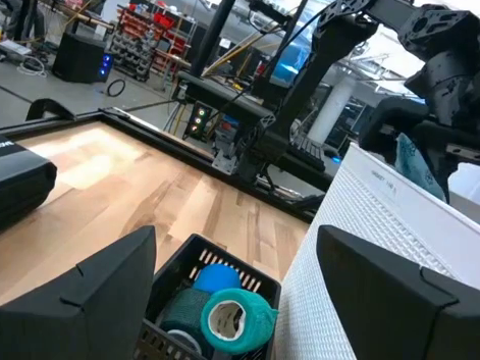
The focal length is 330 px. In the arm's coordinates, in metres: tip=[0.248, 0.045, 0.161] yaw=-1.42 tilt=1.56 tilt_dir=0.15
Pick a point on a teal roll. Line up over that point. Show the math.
Teal roll: at (235, 319)
Where the gripper would land: below the image
Gap right in the image ≈ 0.068 m
Gap up in the image ≈ 0.115 m
Image right, in the arm's axes = (cos(yaw), sin(yaw)) = (cos(-1.42), sin(-1.42)) = (0.150, -0.989)
Image up, in the arm's axes = (-sin(yaw), cos(yaw)) = (0.989, 0.150)
Move = gap right × image right + gap up × image up = 0.068 × (0.150, -0.989) + 0.115 × (0.989, 0.150) = (0.124, -0.050) m
New position = tip + move = (0.248, 0.045) + (0.124, -0.050) = (0.372, -0.005) m
Distance to move = √(0.124² + (-0.050)²) = 0.134 m
Lined up already (within 0.02 m)? 0.134 ≥ 0.02, so no
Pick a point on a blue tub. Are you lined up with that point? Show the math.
Blue tub: at (217, 276)
Where the gripper would land: below the image
Gap right in the image ≈ 0.058 m
Gap up in the image ≈ 0.182 m
Image right, in the arm's axes = (cos(yaw), sin(yaw)) = (cos(-1.42), sin(-1.42)) = (0.150, -0.989)
Image up, in the arm's axes = (-sin(yaw), cos(yaw)) = (0.989, 0.150)
Move = gap right × image right + gap up × image up = 0.058 × (0.150, -0.989) + 0.182 × (0.989, 0.150) = (0.189, -0.030) m
New position = tip + move = (0.248, 0.045) + (0.189, -0.030) = (0.437, 0.015) m
Distance to move = √(0.189² + (-0.030)²) = 0.191 m
Lined up (within 0.02 m)? 0.191 ≥ 0.02, so no
